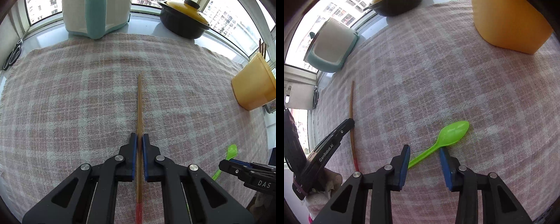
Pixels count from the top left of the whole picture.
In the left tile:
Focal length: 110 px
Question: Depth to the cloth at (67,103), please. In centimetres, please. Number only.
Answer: 12.3

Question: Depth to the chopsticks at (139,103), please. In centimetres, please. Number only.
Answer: 14.3

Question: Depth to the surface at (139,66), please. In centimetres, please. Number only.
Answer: 16.5

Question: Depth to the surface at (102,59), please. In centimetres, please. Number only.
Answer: 15.7

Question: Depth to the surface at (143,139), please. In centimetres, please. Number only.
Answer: 10.8

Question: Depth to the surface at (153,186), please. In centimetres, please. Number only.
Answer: 11.0

